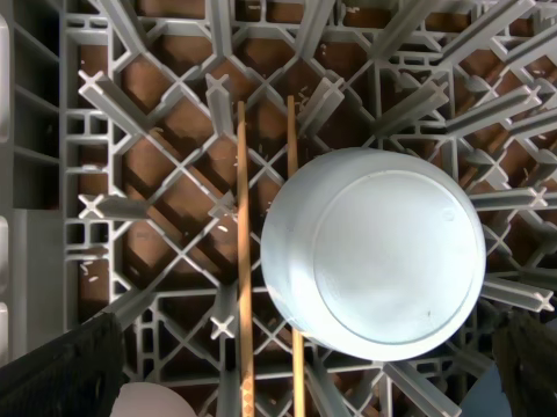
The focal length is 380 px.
Depth reading at the light blue bowl @ (374, 251)? Round it.
17 centimeters.
Let me know the depth of point (254, 114). Round it.
26 centimeters.
Please estimate how far point (31, 140) lies from the light blue bowl @ (374, 251). Round it.
20 centimeters.
Hey, which is nearer the camera, point (445, 298) or point (31, 140)?
Point (445, 298).
